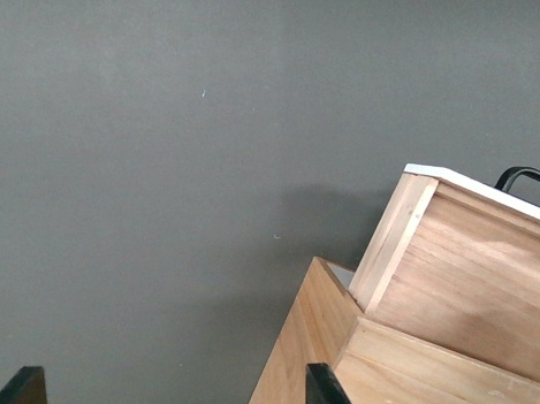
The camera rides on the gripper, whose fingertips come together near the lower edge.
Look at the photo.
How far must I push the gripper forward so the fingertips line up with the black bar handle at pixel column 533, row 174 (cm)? 25.0
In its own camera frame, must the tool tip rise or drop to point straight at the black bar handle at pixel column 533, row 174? up
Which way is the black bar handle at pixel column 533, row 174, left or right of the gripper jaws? right
